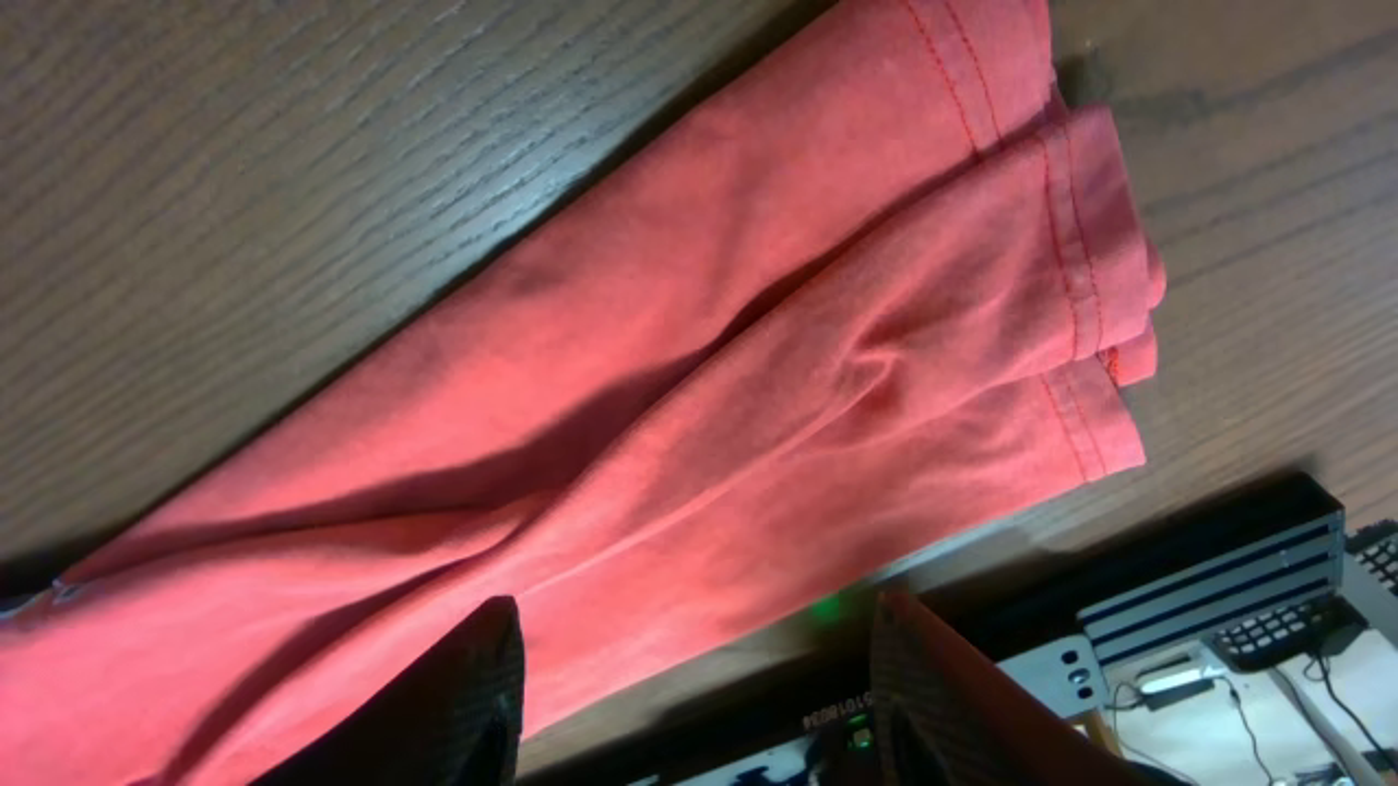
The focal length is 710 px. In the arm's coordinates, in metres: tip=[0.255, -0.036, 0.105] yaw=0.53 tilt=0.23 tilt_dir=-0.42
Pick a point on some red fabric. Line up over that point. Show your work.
Red fabric: at (778, 370)
Spot straight below the gripper: (640, 289)
Offset right in the image ≈ 0.035 m
Offset up in the image ≈ -0.021 m
Image right, in the arm's axes = (cos(yaw), sin(yaw)) = (cos(0.53), sin(0.53)) = (0.863, 0.506)
Image up, in the arm's axes = (-sin(yaw), cos(yaw)) = (-0.506, 0.863)
Move = offset right × image right + offset up × image up = 0.035 × (0.863, 0.506) + (-0.021) × (-0.506, 0.863) = (0.041, 0.000) m
New position = tip + move = (0.255, -0.036) + (0.041, 0.000) = (0.296, -0.036) m
Distance to move = √(0.041² + 0.000²) = 0.041 m
Lined up before moving (within 0.02 m)? 0.041 ≥ 0.02, so no
